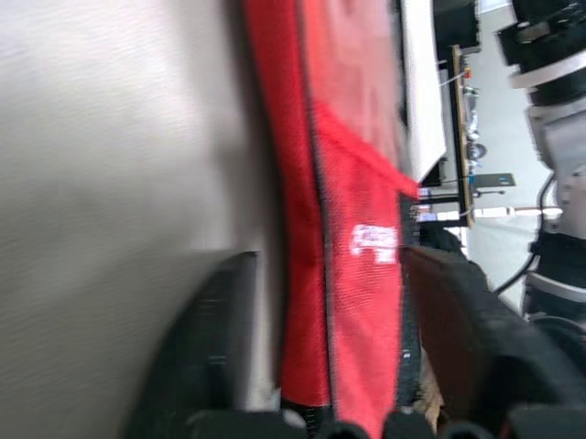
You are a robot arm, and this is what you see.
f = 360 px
Need the camera-distance difference: the spot at x=555, y=312 minus the spot at x=440, y=384. Give it in cm. Leave out the unit.

21.5

The spot at x=232, y=313 vs the spot at x=198, y=200, which is nearer the lens?

spot at x=232, y=313

How far into the scene is the spot at x=480, y=421, counting from the camera? Give it in cm. Leave out the unit.

7.2

